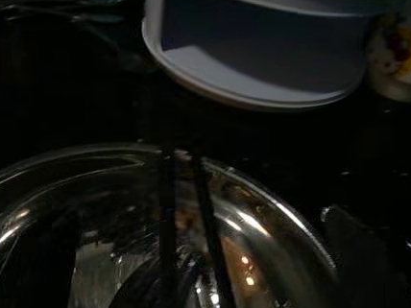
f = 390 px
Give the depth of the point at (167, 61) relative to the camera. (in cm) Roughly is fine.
The camera is 37 centimeters from the point at (167, 61).
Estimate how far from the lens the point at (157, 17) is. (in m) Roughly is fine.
I'd estimate 0.38 meters.
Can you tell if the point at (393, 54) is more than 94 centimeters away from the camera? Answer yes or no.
No
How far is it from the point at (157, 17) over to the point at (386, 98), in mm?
Close to 240 millimeters.
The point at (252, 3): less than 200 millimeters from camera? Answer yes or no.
No
